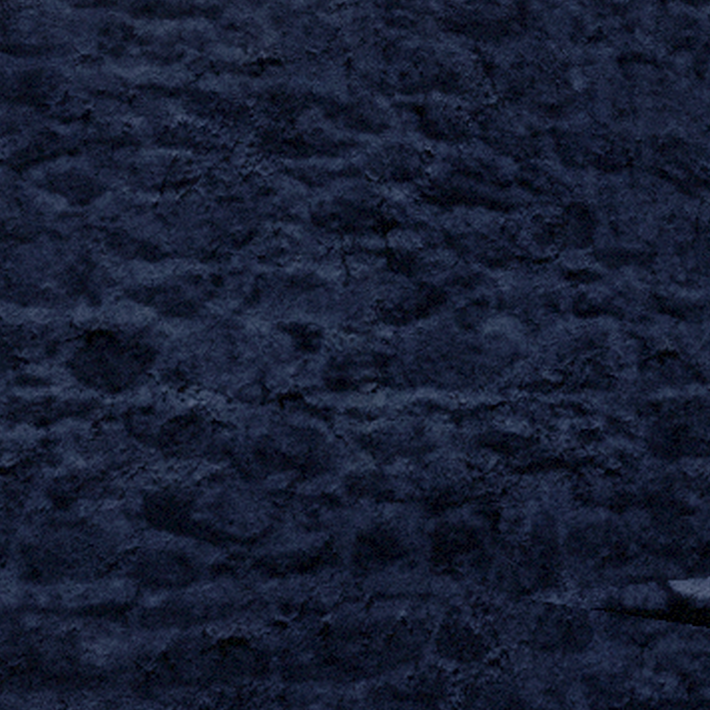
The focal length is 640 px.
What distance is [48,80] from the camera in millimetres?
2107

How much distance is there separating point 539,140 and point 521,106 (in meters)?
0.14

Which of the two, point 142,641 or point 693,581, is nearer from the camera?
point 142,641

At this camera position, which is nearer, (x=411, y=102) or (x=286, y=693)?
(x=286, y=693)

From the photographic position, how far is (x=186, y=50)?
7.05 ft

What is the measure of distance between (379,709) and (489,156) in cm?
183

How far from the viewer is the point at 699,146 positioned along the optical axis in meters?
2.27

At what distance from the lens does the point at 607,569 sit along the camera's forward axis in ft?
7.00

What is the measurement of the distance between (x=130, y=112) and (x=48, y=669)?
1.69 meters

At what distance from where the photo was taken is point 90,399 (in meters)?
2.04

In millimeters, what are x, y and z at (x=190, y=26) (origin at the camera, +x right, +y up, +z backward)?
(-559, 1135, -2158)

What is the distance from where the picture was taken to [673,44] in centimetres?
230

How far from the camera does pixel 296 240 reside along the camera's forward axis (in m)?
2.13

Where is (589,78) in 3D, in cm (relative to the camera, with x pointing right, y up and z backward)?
(89, 105, -226)

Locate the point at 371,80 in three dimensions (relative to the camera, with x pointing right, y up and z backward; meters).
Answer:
(0.07, 0.98, -2.19)

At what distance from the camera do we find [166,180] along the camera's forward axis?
2.11 m

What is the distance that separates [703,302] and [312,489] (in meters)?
1.54

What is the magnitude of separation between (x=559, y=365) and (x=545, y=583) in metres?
0.71

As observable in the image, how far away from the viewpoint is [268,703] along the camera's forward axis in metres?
2.03

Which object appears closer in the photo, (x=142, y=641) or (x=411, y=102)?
(x=142, y=641)

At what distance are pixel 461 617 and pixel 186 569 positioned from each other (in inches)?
34.0
